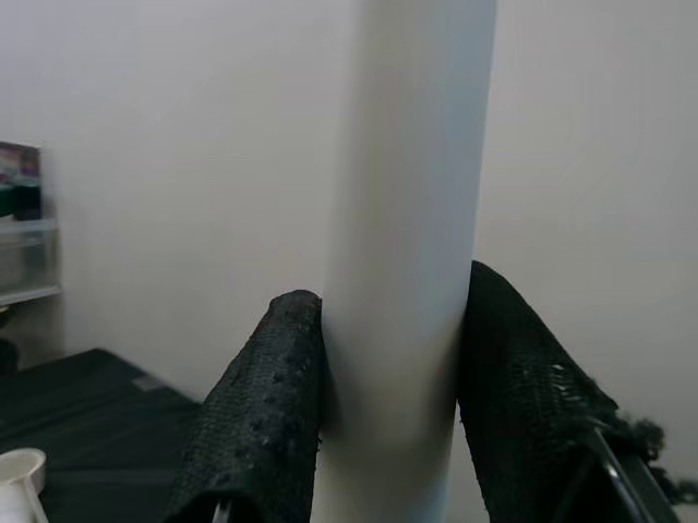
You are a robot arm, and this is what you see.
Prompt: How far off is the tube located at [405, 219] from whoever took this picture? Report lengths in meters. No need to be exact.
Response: About 0.07 meters

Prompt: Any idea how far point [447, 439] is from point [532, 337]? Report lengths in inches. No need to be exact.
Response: About 1 inch

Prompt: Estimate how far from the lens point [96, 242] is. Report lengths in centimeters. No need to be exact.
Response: About 80 centimeters

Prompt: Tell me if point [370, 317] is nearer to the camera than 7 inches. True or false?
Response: True

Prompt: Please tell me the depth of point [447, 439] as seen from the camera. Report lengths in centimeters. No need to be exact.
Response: About 8 centimeters

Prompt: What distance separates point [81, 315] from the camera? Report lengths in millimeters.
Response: About 867 millimeters

